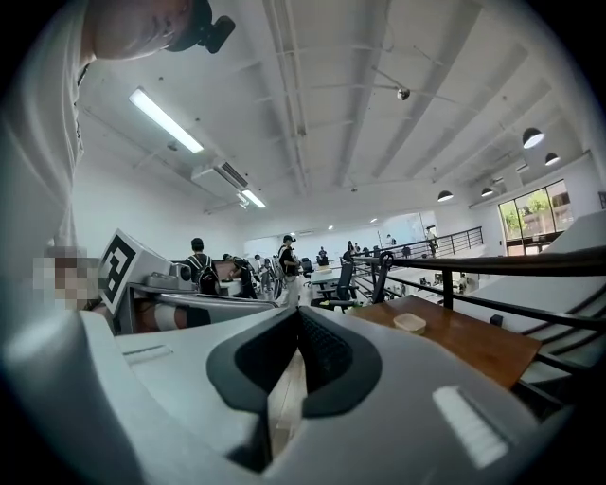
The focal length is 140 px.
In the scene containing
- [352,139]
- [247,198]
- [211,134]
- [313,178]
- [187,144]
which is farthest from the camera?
[313,178]

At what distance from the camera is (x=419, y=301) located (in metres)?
0.884

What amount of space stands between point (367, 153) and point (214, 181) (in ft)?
14.133

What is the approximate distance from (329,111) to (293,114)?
2.808ft

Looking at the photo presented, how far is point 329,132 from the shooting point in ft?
9.437

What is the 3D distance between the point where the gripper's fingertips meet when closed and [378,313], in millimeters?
1145

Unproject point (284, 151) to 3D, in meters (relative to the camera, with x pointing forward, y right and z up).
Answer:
(3.236, -0.351, 2.176)

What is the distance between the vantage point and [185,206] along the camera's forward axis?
3395 millimetres

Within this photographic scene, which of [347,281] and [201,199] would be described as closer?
[347,281]

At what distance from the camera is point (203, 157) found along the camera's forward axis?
251.6 centimetres

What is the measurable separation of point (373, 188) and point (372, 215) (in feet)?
3.705

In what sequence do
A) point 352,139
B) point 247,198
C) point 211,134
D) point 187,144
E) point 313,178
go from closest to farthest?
point 187,144 < point 211,134 < point 352,139 < point 247,198 < point 313,178

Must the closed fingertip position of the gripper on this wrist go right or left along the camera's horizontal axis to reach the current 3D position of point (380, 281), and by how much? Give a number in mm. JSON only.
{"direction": "right", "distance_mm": 890}

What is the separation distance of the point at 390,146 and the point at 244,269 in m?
5.744

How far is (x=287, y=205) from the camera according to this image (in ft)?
18.810

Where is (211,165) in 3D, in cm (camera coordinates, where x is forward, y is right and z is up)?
(229.7, -164.5, 138.6)

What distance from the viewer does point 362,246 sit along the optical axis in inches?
232.24

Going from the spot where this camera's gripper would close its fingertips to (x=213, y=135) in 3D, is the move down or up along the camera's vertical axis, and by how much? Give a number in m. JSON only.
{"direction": "up", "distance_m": 2.086}

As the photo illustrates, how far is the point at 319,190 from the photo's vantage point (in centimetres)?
557.2

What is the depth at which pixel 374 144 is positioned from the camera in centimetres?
338.5

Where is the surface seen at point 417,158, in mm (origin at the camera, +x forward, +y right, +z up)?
(3751, 4109, 2775)

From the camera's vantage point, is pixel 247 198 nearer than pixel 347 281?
No

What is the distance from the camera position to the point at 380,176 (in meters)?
4.945

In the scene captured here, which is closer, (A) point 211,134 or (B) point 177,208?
(A) point 211,134

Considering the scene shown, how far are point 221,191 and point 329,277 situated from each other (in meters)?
3.149

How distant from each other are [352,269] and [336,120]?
10.038 feet

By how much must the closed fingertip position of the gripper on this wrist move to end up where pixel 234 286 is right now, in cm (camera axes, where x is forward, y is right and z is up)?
(373.4, -185.6, -133.9)
